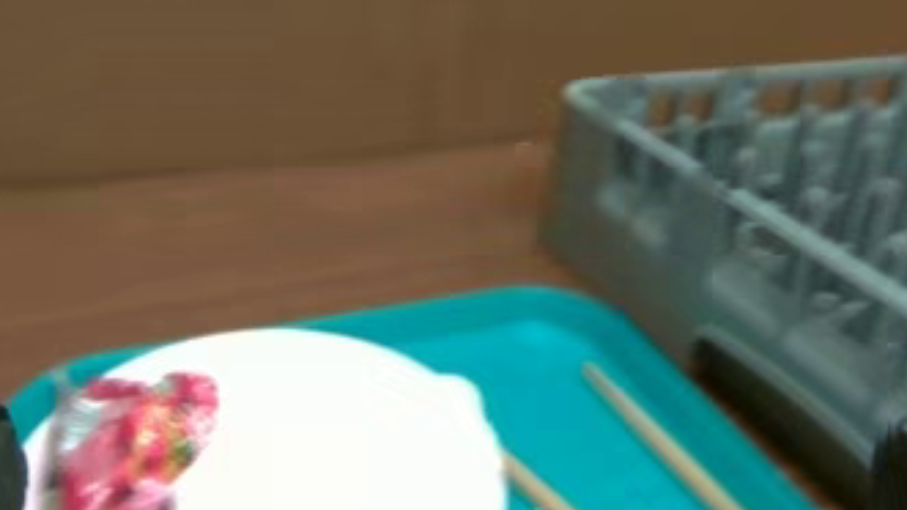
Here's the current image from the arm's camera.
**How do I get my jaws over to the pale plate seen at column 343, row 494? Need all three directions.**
Left by 0.043 metres, down by 0.213 metres, forward by 0.186 metres

